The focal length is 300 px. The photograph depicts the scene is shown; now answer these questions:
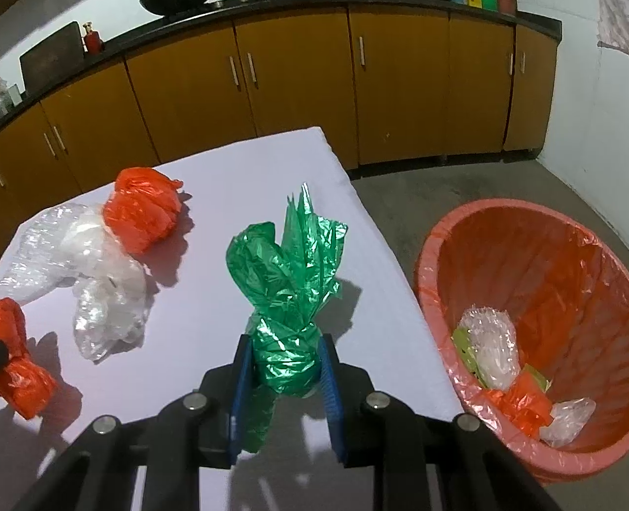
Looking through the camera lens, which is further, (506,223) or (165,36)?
(165,36)

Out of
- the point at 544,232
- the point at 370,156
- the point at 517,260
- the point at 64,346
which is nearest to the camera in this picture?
the point at 64,346

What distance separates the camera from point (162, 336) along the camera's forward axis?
0.192 meters

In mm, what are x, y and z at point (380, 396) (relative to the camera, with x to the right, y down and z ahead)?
(19, 39, 76)

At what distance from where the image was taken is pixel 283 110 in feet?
3.195

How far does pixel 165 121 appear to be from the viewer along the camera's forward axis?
0.887m

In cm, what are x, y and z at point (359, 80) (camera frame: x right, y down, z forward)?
(17.3, -62.3, 94.2)

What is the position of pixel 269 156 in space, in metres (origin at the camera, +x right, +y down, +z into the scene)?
(-0.055, -0.123, 0.361)

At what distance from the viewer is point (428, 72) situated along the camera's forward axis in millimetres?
951

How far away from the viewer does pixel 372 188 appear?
118.5 cm

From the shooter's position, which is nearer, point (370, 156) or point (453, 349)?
point (453, 349)

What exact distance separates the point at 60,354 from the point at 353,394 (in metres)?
0.251

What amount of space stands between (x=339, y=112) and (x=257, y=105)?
295 millimetres

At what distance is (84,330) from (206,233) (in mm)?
143

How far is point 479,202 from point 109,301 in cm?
34.0

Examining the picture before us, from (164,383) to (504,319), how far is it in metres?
0.380

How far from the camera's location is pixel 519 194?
1.106 metres

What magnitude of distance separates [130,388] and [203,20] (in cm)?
99.3

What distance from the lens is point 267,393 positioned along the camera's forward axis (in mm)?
108

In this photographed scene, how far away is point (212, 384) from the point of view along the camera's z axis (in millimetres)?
79

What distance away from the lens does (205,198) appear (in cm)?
31.5

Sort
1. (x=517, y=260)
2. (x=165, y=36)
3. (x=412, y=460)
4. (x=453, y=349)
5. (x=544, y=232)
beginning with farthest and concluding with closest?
(x=165, y=36)
(x=517, y=260)
(x=544, y=232)
(x=453, y=349)
(x=412, y=460)

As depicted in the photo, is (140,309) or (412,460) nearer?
(412,460)
